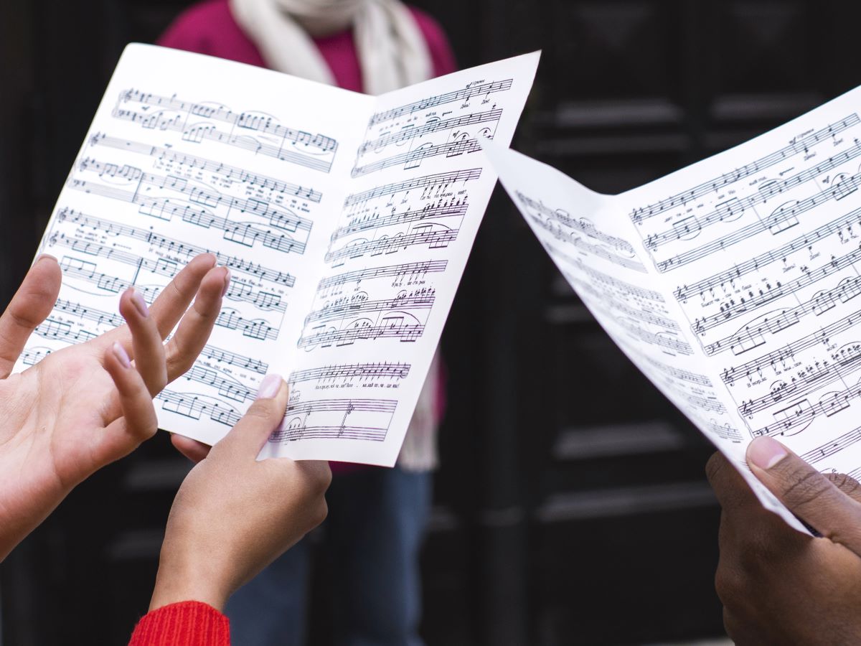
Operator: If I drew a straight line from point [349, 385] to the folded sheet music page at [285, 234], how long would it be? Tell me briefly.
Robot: Roughly 13.5 centimeters.
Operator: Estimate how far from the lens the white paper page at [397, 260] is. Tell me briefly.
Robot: About 90.9 centimeters.
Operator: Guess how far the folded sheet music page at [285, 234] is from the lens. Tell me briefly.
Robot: Somewhere near 97.6 centimeters.
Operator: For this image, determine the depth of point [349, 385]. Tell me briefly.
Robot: About 90.1 centimeters from the camera.
